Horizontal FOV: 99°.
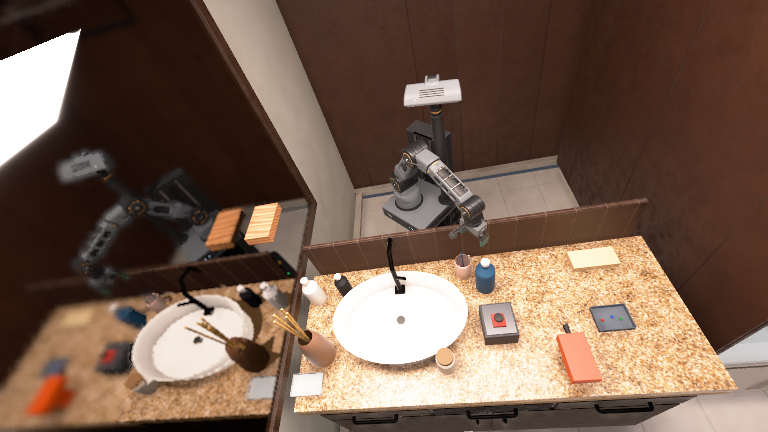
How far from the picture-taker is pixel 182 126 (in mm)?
1063

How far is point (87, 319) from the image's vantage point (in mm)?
705

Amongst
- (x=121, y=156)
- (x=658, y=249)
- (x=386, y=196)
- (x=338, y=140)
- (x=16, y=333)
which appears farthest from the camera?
(x=386, y=196)

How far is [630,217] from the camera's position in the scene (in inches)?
55.91

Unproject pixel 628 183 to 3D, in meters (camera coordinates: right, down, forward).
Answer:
(1.385, -0.184, 1.873)

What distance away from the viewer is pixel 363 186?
333.7 centimetres

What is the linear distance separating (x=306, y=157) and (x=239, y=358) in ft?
4.496

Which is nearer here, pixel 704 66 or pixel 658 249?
pixel 704 66

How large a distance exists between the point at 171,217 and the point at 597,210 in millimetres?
1572

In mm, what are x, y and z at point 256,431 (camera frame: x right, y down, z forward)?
(-463, 782, 1200)

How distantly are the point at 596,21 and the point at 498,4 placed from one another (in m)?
0.582

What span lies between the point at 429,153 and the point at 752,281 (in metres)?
1.258

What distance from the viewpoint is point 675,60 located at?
1.398 meters

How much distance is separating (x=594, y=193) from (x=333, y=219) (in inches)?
74.13

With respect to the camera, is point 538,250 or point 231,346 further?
point 538,250

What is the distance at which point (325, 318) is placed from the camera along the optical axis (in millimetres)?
1609

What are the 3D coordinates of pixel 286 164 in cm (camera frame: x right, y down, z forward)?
(-52.5, -27.7, 177.9)

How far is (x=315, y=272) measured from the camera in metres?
2.067

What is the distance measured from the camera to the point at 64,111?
721mm

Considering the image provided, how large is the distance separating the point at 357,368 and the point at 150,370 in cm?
80.5

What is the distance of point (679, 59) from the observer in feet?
4.515

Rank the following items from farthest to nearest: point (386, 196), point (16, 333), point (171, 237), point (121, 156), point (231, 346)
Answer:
1. point (386, 196)
2. point (231, 346)
3. point (171, 237)
4. point (121, 156)
5. point (16, 333)

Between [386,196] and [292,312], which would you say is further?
[386,196]
